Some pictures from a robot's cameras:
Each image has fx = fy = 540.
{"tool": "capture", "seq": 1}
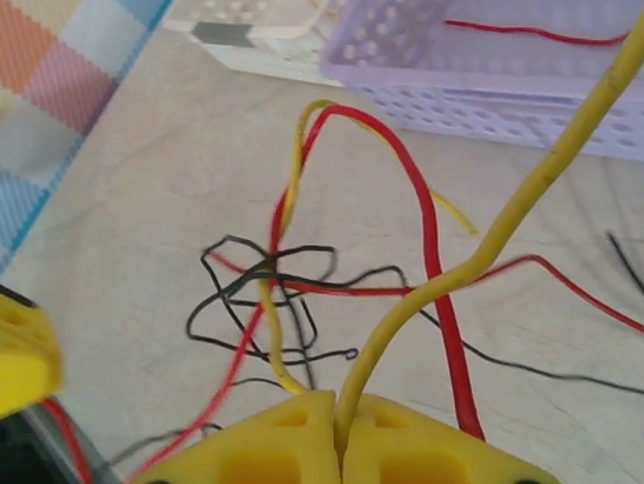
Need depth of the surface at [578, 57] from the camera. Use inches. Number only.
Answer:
12.6
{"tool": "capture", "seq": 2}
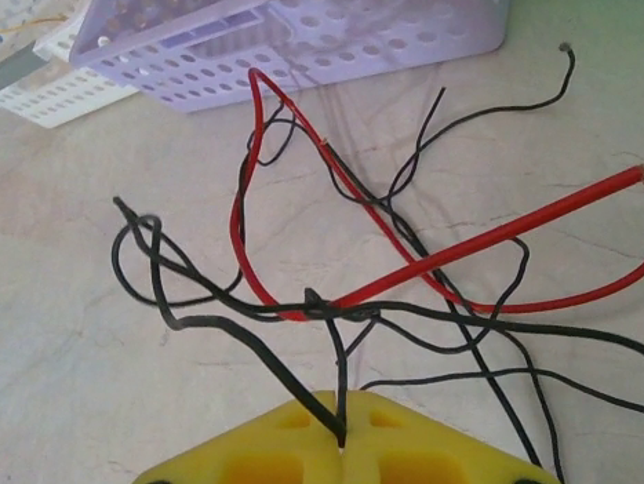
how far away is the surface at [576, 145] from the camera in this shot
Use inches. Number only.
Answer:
8.1
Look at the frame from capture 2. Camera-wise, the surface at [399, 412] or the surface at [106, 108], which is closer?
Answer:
surface at [399, 412]
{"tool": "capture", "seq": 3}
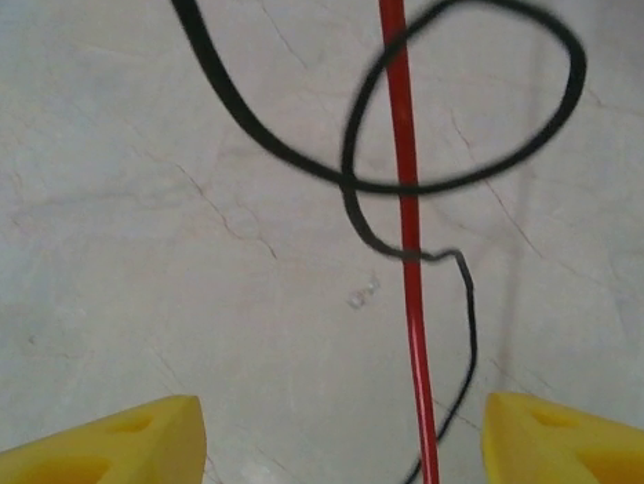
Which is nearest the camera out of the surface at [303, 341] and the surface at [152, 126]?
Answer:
surface at [303, 341]
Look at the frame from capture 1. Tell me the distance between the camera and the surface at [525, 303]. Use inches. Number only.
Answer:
11.2
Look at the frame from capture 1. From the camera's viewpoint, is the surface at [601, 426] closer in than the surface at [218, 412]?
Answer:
Yes
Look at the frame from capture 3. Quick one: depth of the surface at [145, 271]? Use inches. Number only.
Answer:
8.6
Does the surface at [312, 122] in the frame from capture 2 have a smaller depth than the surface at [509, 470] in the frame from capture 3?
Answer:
No
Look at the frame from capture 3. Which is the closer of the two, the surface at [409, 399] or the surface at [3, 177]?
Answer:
surface at [409, 399]
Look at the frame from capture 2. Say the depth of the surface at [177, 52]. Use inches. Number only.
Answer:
11.3
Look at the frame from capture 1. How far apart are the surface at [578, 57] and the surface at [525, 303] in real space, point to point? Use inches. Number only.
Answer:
6.2
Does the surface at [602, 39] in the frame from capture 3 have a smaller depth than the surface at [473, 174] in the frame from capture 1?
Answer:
Yes
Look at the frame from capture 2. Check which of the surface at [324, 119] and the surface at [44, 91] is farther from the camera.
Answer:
surface at [44, 91]
